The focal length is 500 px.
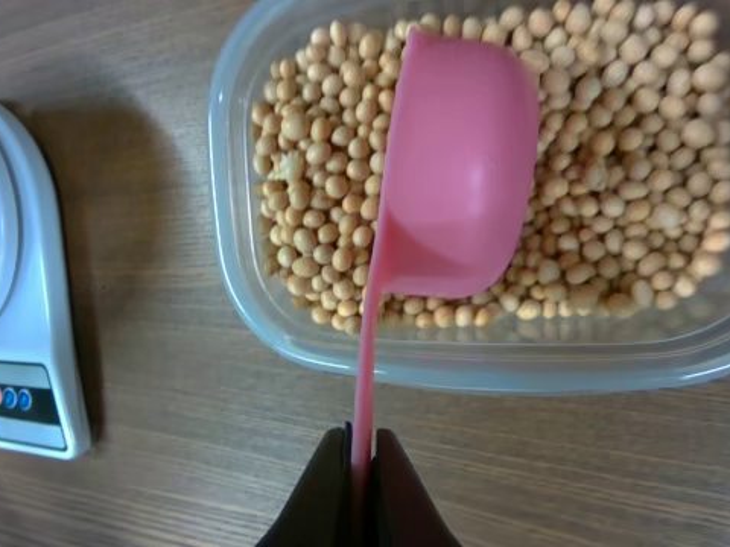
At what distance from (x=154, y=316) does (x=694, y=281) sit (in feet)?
0.806

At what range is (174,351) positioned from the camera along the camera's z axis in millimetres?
265

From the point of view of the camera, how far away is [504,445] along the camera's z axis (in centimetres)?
20.2

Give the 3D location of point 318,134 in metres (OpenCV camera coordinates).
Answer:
(-0.014, -0.042, 0.148)

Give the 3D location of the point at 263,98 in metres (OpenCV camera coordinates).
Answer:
(-0.032, -0.055, 0.155)

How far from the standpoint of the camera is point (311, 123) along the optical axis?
0.491ft

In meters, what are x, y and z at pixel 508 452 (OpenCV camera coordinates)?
(0.059, 0.073, 0.202)

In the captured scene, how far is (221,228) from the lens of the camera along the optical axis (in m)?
0.156

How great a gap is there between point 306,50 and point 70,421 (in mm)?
251

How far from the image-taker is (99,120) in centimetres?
27.0

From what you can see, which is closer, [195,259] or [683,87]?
[683,87]

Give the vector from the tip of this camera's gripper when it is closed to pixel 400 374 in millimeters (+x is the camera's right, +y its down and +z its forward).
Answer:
(11, -6, 44)

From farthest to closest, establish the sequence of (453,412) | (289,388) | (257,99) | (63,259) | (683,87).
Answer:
(63,259)
(289,388)
(453,412)
(257,99)
(683,87)

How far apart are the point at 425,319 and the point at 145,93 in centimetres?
20.3

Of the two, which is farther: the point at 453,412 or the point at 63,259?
the point at 63,259

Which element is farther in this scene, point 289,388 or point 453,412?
point 289,388

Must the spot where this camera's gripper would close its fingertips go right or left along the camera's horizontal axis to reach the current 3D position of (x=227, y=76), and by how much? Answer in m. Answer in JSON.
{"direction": "left", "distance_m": 0.041}

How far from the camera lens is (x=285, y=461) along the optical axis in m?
0.244

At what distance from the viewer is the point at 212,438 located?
0.855ft

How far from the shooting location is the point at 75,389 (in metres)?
0.283

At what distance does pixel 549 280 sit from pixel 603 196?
28 mm

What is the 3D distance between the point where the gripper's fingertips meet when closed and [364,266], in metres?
0.066

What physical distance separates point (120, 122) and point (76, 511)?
24.3 cm

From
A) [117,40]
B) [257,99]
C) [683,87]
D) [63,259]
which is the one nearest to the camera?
[683,87]

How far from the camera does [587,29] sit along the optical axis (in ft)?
0.443

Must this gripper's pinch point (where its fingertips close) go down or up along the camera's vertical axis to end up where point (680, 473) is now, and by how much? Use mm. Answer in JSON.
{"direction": "down", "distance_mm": 38}

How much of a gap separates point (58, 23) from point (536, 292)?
297 mm
